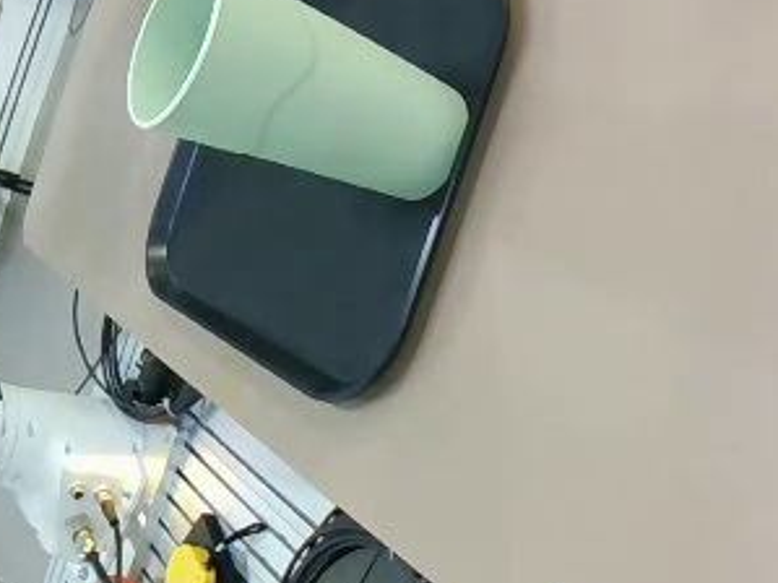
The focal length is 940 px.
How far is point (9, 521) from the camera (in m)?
3.57
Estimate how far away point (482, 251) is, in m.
0.45
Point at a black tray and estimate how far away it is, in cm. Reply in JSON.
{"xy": [300, 266], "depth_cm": 57.9}
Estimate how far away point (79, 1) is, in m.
4.03
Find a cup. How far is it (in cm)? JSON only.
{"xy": [243, 71], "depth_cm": 39.1}
